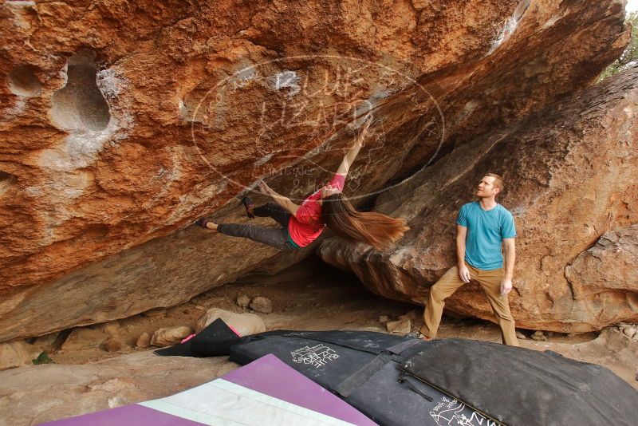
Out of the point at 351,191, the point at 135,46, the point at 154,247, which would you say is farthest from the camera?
the point at 351,191

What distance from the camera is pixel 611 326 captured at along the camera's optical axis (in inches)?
162

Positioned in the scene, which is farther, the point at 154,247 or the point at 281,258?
the point at 281,258

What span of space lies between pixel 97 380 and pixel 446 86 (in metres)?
3.40

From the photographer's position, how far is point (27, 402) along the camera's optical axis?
2121 millimetres

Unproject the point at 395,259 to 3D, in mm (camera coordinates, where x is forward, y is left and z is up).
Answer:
(4191, -804, -488)

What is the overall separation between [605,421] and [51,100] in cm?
331

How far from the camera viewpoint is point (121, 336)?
15.6 feet

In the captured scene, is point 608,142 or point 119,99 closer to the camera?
point 119,99

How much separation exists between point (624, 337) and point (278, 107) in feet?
13.3

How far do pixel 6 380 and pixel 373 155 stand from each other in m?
3.75

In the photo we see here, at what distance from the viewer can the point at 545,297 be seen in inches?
155

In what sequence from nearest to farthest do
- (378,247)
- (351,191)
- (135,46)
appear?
(135,46), (378,247), (351,191)

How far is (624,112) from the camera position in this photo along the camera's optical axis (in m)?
3.73

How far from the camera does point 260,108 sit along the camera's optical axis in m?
2.73

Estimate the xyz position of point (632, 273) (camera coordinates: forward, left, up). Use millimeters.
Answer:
(3738, -2918, -561)

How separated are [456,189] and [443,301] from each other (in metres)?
1.29

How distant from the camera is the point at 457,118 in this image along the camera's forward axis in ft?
15.9

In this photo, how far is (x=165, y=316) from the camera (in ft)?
17.0

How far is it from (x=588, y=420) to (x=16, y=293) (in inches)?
154

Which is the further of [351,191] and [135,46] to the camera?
[351,191]

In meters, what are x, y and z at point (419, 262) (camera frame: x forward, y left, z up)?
(4.02, -1.00, -0.50)

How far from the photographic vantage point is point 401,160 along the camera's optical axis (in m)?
5.25
